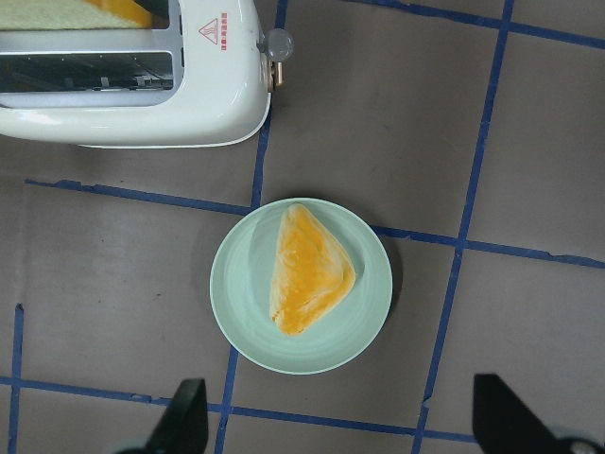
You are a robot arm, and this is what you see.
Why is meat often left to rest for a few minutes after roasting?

Resting helps the meat hold on to its juices when it is cut.

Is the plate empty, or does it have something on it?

It has something on it

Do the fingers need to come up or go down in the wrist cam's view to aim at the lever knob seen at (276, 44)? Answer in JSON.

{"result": "up"}

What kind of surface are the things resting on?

They are on a brownish-grey surface marked with a grid of dark blue lines.

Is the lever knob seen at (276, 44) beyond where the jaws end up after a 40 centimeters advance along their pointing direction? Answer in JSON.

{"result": false}

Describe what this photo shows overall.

A white toaster with bread in one of its slots sits at the top left. Below it, a pale green plate holds a roughly triangular piece that looks like bread, with orange-yellow patches. Dark gripper parts are visible along the bottom edge.

